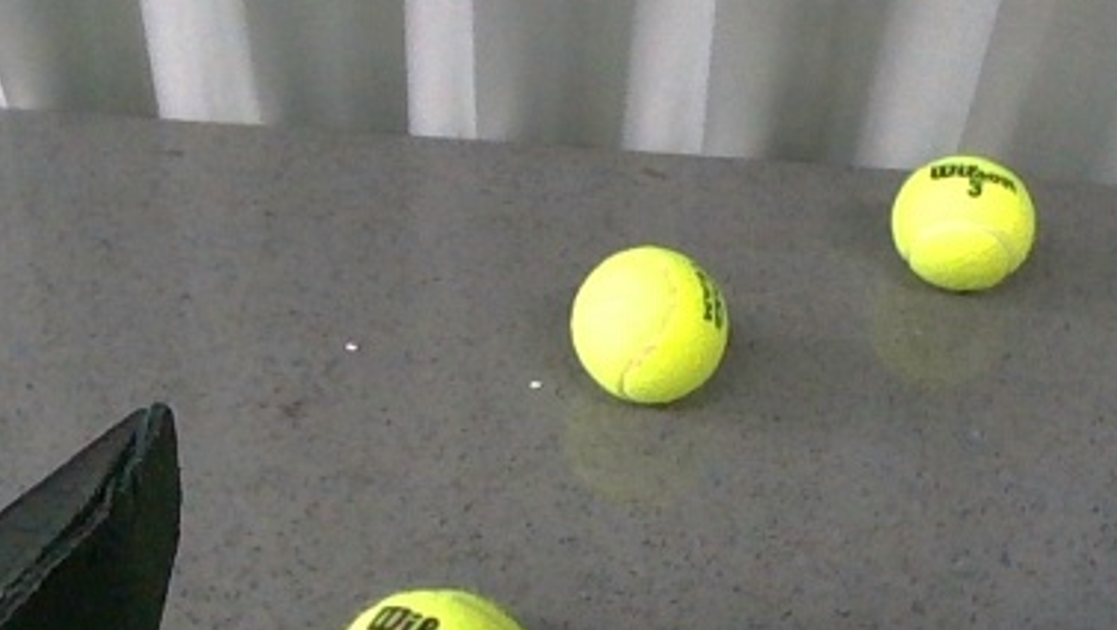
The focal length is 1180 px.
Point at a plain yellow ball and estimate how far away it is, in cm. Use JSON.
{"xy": [961, 214], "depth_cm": 57.9}
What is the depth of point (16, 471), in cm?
46.5
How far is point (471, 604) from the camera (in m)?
0.350
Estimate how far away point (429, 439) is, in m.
0.494
